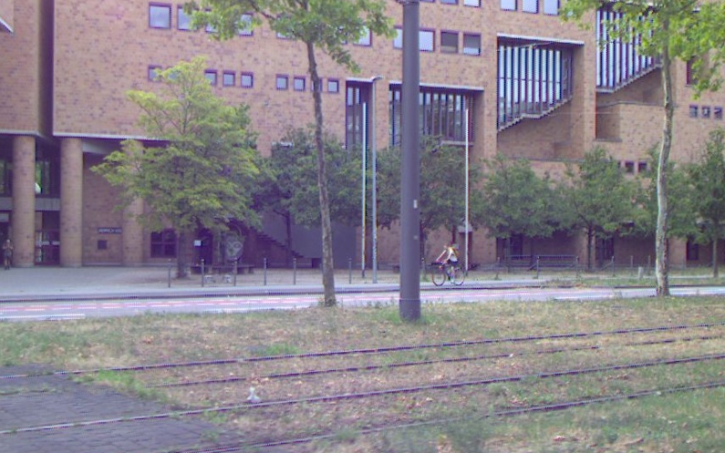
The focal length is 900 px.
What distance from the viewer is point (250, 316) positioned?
14.9m

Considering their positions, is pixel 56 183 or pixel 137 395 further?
pixel 56 183

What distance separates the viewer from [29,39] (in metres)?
52.2

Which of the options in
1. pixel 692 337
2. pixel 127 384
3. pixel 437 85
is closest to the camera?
pixel 127 384

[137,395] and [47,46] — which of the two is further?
[47,46]

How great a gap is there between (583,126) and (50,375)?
6296cm

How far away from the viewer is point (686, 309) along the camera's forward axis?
1906 cm

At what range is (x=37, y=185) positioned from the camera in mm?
57108

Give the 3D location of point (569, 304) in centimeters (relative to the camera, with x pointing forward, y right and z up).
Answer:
(1882, 418, -155)

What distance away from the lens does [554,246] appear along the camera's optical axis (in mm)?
71578

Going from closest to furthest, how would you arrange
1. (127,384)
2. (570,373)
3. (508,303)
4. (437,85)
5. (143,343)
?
(127,384) < (570,373) < (143,343) < (508,303) < (437,85)

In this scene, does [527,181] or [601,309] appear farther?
[527,181]

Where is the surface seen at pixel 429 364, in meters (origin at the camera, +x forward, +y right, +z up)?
(10.92, 0.80, -1.60)

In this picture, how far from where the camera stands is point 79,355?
10734 mm

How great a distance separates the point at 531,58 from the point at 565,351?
61229 millimetres

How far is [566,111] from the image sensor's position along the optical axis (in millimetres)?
69428

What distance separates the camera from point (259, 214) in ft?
183

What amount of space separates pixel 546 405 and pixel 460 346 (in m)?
4.70

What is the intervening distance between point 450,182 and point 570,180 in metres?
16.4

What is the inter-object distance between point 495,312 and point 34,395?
10887 mm

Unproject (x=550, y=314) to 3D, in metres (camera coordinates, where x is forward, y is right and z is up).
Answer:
(17.17, 3.47, -1.60)

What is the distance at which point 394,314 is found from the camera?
53.6ft

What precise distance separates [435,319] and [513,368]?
5.87 metres
